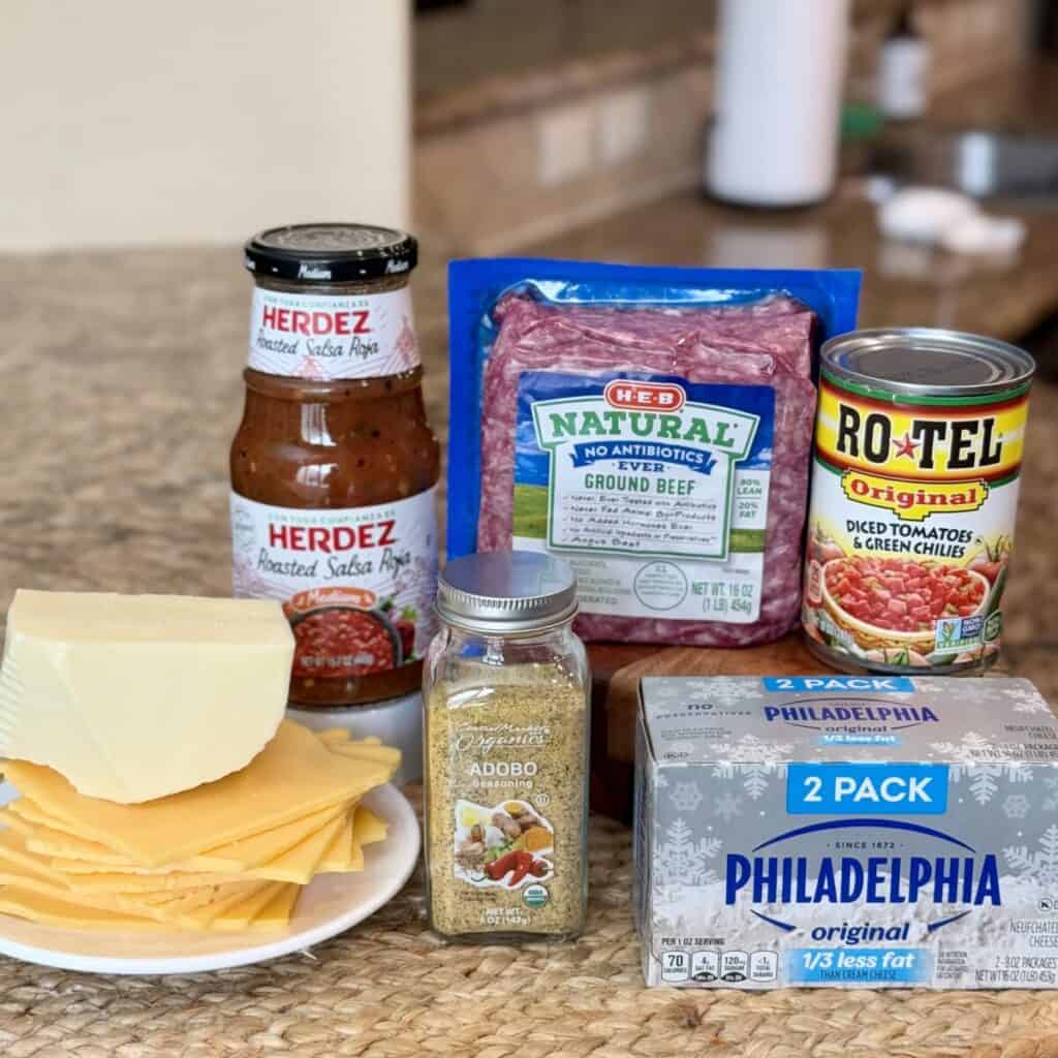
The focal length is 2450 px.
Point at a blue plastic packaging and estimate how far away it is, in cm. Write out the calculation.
Location: (590, 290)
Edges: (450, 389), (853, 271)
Size in the image = √((853 − 450)² + (389 − 271)²) = 420 px
Real size ≈ 14.1 cm
Depth = focal length × real size / size in the image = 2450 × 14.1 / 420 = 82.2 cm
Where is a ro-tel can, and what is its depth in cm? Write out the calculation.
Location: (913, 499)
Edges: (894, 671), (932, 332)
Size in the image = √((932 − 894)² + (671 − 332)²) = 341 px
Real size ≈ 10.8 cm
Depth = focal length × real size / size in the image = 2450 × 10.8 / 341 = 77.6 cm
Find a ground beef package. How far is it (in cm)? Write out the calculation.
Location: (643, 435)
Edges: (452, 263), (798, 587)
Size in the image = √((798 − 452)² + (587 − 263)²) = 474 px
Real size ≈ 15.7 cm
Depth = focal length × real size / size in the image = 2450 × 15.7 / 474 = 81.1 cm
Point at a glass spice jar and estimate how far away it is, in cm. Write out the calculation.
Location: (505, 751)
Edges: (505, 552), (505, 938)
Size in the image = 938 − 552 = 386 px
Real size ≈ 11.5 cm
Depth = focal length × real size / size in the image = 2450 × 11.5 / 386 = 73.0 cm
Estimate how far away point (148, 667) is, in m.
0.72
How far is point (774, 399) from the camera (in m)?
0.80
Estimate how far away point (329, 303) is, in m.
0.79
